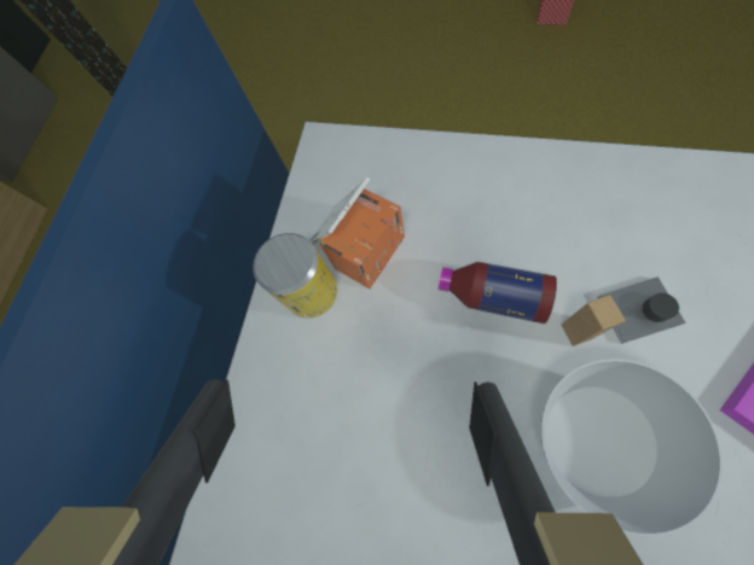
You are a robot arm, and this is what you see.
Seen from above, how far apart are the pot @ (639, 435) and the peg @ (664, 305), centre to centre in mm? roughly 165 millimeters
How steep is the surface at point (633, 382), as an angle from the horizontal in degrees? roughly 73 deg
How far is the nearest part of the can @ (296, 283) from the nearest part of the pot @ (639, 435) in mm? roughly 268 millimeters
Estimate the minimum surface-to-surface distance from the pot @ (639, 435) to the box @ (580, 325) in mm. roughly 27 millimeters
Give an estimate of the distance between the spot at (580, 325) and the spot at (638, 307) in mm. roughly 95 millimeters
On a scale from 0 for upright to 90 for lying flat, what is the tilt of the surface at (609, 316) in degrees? roughly 90 deg
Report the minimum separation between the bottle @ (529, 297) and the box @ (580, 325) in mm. roughly 23 millimeters
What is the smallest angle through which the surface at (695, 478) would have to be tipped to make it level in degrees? roughly 76 deg
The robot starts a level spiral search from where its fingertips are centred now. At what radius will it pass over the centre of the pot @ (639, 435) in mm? roughly 212 millimeters
